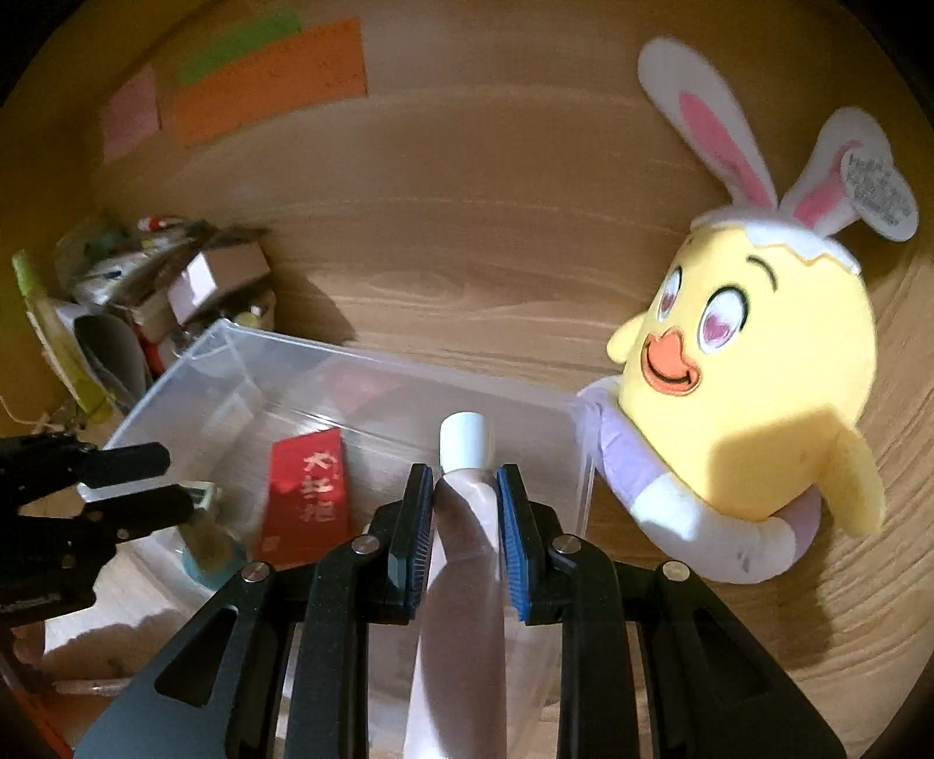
Q: If this photo were flipped top to bottom, would the yellow bunny-eared plush appear to the left or right of the red packet near 306,507?
A: Right
Q: Would the yellow bunny-eared plush be left of centre in a horizontally flipped copy of this image?
A: Yes
Q: If you cropped inward from the left edge of this photo, which would be cut off first, the pale pink tube or the red packet near 306,507?
A: The red packet
Q: Reading the photo row by row from the bottom, which of the red packet near 306,507 or the pale pink tube would you reach first?
A: The pale pink tube
Q: Measuring distance in pixels from the image's bottom edge, which of the white cap near 465,433 or the pale pink tube is closer?
A: The pale pink tube
